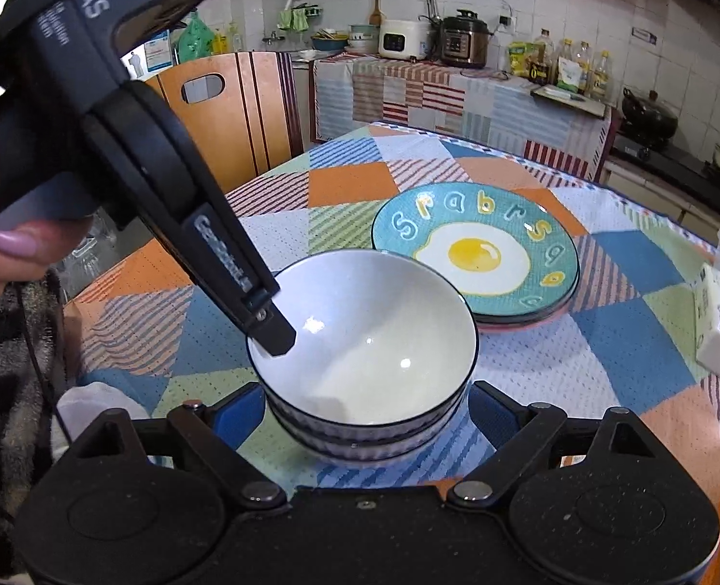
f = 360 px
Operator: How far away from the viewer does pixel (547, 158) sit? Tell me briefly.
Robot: Approximately 114.4 centimetres.
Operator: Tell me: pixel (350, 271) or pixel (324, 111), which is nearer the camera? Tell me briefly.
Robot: Pixel (350, 271) is the nearer one.
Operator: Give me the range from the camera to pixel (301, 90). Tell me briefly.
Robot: It's about 163.6 centimetres away.
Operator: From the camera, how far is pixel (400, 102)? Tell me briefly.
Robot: About 138.0 centimetres.
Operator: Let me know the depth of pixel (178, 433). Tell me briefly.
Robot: About 7.4 centimetres from the camera.
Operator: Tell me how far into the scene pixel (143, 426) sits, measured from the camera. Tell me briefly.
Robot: Somewhere near 8.0 centimetres.
